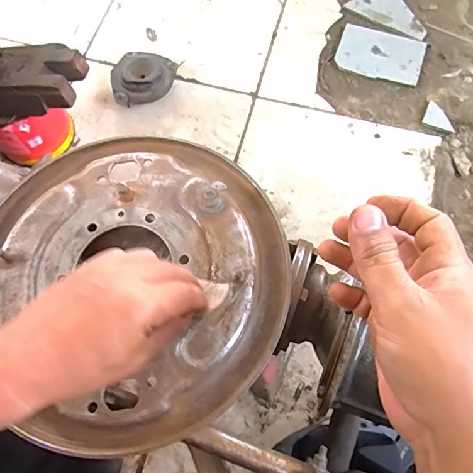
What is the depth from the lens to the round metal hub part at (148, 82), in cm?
90.9
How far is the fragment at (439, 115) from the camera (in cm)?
89.7
